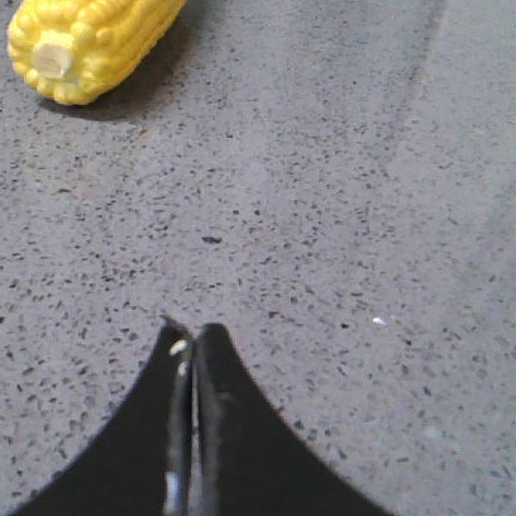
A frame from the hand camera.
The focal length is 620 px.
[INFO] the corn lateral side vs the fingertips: left
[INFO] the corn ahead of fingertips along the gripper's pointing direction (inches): 5
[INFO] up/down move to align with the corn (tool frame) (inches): 2 up
